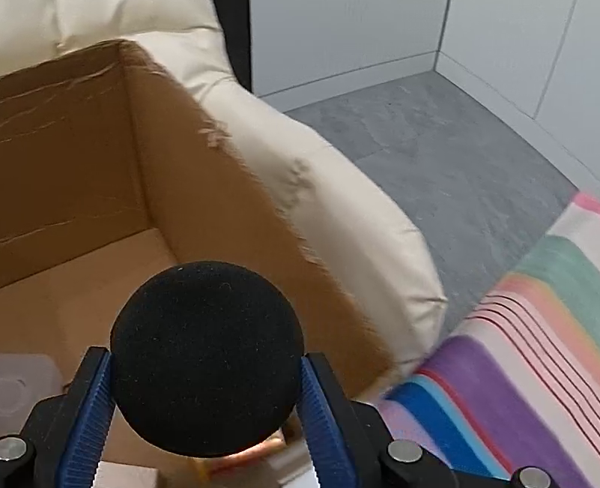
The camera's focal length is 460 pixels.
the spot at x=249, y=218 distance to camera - 232 mm.
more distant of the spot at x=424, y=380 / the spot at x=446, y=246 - The spot at x=446, y=246.
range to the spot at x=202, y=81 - 457 mm.
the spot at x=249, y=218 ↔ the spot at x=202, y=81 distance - 284 mm.
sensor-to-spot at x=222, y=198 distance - 255 mm.
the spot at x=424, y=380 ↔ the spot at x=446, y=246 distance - 738 mm.
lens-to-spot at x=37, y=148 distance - 321 mm.
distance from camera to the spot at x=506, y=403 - 333 mm.
